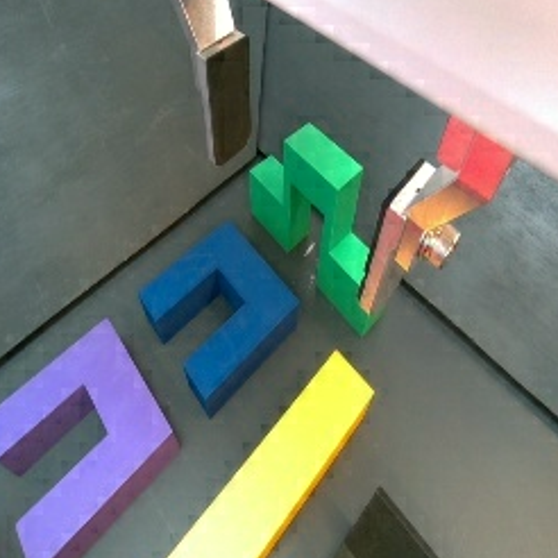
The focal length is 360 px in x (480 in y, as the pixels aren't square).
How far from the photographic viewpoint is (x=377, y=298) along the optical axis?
0.144 metres

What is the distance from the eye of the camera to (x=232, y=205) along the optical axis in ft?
1.309

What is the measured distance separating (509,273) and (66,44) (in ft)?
1.343

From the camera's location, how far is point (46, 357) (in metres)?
0.307

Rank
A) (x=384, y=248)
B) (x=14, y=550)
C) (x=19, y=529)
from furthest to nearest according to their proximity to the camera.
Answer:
(x=14, y=550) > (x=19, y=529) > (x=384, y=248)

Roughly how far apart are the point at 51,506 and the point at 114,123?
249 mm

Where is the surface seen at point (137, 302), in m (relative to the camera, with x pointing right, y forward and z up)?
(-0.135, 0.336, -0.017)

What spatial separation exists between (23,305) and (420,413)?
347 millimetres

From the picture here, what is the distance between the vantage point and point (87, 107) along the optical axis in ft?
1.052

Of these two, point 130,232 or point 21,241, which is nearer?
point 21,241

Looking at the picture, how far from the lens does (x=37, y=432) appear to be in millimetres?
252

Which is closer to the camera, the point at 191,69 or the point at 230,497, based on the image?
the point at 230,497

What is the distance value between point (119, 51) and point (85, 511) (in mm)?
294

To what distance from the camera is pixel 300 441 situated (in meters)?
0.242

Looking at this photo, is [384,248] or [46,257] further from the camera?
[46,257]

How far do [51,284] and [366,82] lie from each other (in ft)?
1.102

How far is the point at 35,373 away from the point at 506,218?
416 mm

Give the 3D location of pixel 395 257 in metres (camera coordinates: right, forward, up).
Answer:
(0.043, 0.131, 0.006)

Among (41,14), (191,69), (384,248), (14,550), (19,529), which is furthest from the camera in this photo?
(191,69)

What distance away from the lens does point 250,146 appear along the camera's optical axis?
1.386 ft

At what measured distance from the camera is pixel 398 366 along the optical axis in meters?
0.312

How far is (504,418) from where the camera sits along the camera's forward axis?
0.292 metres

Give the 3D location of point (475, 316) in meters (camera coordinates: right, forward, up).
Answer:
(0.174, 0.316, -0.025)
